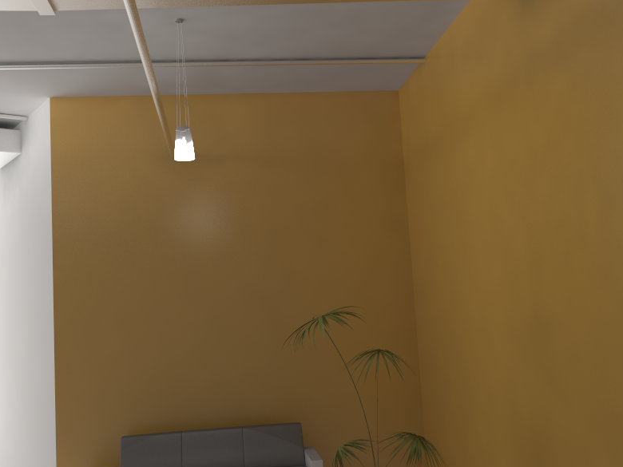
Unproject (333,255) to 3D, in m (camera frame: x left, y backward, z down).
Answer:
(-0.25, -8.16, 0.25)

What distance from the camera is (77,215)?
25.7ft

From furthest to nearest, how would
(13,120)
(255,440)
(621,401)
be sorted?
1. (13,120)
2. (255,440)
3. (621,401)

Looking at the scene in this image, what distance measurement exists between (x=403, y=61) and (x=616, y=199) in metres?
3.77

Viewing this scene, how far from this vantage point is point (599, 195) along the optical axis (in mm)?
4199

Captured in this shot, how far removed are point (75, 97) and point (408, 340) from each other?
185 inches

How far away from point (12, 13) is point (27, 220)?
11.1 ft

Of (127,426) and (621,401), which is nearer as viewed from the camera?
(621,401)

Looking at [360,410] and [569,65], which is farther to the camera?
[360,410]

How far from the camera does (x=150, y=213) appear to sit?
26.1ft

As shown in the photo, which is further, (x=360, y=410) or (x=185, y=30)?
(x=360, y=410)

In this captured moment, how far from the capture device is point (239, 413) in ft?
25.7

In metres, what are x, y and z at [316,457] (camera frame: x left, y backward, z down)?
(-0.05, -7.02, 2.21)

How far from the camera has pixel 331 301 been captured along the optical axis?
8.10 m

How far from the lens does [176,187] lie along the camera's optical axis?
316 inches

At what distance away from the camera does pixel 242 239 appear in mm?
8047

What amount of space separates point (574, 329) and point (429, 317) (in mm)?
3154

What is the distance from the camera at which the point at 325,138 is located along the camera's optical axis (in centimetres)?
831

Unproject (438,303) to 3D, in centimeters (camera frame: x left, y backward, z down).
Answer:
(-131, -733, 72)

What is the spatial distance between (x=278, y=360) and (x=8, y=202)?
167 inches

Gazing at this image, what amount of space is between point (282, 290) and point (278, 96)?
7.41 feet

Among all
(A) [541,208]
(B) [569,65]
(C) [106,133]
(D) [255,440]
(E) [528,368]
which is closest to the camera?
(B) [569,65]

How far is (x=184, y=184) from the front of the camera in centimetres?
803
